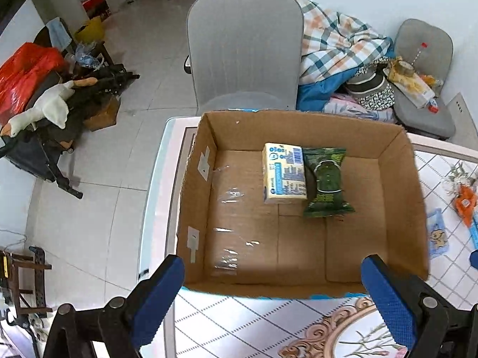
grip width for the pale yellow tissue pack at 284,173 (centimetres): 6
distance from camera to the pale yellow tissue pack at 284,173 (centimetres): 32
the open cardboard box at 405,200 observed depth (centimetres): 29
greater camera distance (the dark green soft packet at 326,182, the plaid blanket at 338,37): plaid blanket
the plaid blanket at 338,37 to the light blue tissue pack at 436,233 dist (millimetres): 829
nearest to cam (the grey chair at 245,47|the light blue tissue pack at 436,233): light blue tissue pack
